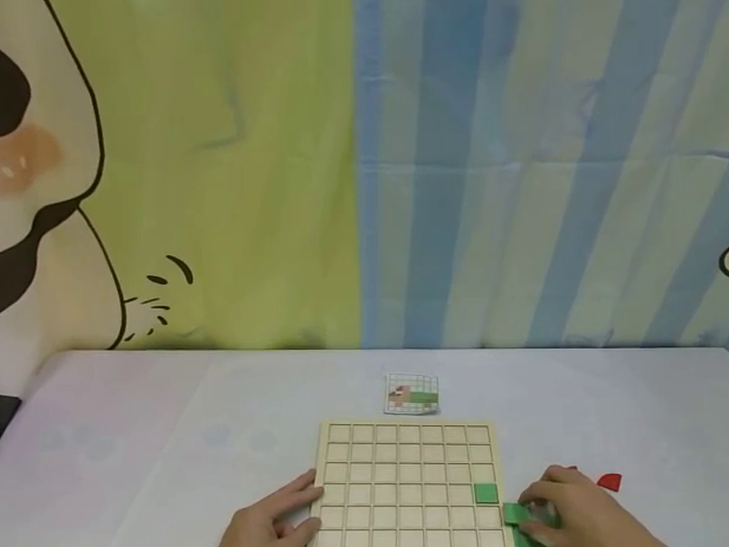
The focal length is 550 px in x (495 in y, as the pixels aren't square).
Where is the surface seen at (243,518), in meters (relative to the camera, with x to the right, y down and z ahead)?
(-0.121, 0.274, 0.551)

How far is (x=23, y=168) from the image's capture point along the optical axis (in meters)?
0.621

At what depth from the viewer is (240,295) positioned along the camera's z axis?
0.752 m

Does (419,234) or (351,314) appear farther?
(351,314)

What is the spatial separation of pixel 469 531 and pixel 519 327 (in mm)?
330

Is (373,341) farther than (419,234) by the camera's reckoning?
Yes

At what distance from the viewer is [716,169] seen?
24.75 inches

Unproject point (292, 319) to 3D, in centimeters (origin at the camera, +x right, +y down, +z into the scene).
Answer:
(-9.8, 7.3, 78.1)

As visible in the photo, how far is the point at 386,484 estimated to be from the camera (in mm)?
627

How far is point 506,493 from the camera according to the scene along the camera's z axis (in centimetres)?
60.5

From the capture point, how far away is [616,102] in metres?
0.571

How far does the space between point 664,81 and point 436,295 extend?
373 millimetres

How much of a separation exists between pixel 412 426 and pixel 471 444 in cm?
7.9

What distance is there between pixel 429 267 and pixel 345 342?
19.6 centimetres

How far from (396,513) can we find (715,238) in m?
0.556

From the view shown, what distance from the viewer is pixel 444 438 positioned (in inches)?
26.78

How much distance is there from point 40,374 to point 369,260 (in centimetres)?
47.4

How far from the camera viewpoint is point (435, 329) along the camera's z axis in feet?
2.558

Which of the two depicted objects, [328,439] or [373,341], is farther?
[373,341]

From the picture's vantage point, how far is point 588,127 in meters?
0.589

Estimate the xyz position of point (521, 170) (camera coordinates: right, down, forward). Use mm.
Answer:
(175, -126, 612)
